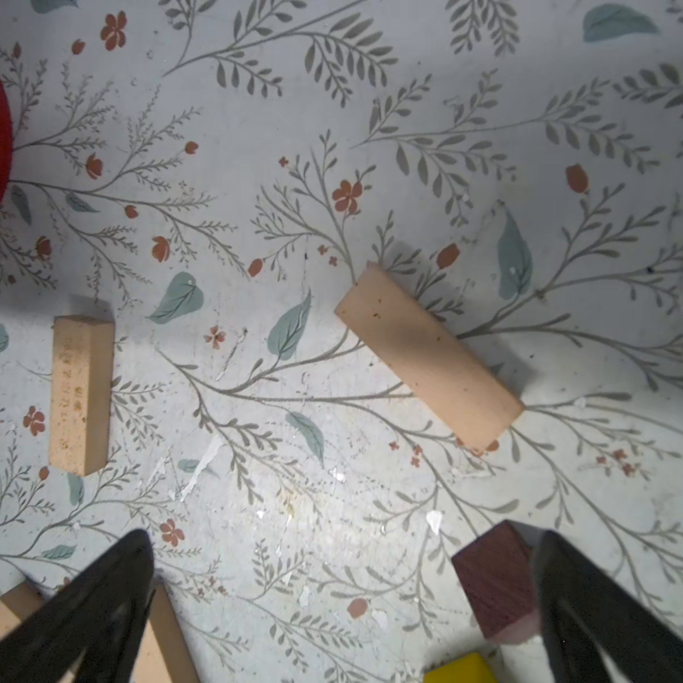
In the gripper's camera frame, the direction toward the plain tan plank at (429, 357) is up.
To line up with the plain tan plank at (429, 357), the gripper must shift right.
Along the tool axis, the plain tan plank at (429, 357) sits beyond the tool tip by 6.3 centimetres.
